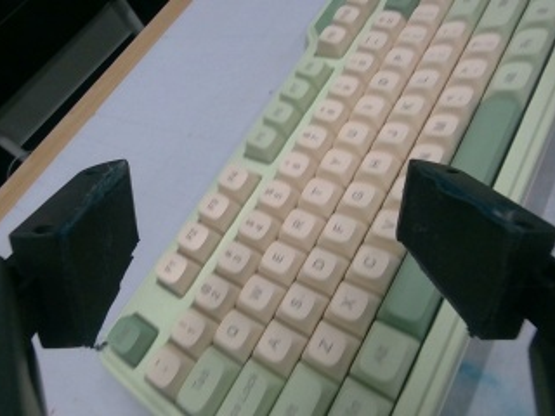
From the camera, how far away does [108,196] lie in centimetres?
8.6

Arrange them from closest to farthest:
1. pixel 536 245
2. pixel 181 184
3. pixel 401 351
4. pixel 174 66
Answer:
1. pixel 536 245
2. pixel 401 351
3. pixel 181 184
4. pixel 174 66

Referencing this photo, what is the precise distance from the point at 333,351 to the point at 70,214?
10.7 cm

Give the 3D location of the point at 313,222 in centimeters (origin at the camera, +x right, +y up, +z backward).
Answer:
(1.6, -0.7, -17.6)

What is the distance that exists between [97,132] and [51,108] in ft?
4.436

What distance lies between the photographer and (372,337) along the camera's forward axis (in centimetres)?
14.2

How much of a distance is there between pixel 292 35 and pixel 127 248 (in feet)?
0.924

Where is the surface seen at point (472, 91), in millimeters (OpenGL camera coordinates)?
(92, 56, -185)

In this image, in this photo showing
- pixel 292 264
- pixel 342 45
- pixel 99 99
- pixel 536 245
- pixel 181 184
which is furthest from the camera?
pixel 99 99

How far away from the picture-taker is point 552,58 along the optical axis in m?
0.191

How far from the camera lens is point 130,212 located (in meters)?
0.099

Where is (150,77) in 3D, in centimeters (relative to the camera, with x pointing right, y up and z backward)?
(-13.2, 13.5, -37.6)

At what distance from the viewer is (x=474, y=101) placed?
18.6 cm

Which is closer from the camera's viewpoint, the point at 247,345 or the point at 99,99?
the point at 247,345

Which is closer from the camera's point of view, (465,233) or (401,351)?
(465,233)

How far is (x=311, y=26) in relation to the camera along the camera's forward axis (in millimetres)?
262

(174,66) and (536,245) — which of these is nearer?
(536,245)

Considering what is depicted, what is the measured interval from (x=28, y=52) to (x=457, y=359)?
66.41 inches

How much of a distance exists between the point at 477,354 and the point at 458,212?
96 millimetres

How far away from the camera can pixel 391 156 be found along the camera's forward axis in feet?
0.591

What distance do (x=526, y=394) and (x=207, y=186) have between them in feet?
0.656

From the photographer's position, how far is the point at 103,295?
0.082 metres

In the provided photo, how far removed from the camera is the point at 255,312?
0.161 metres
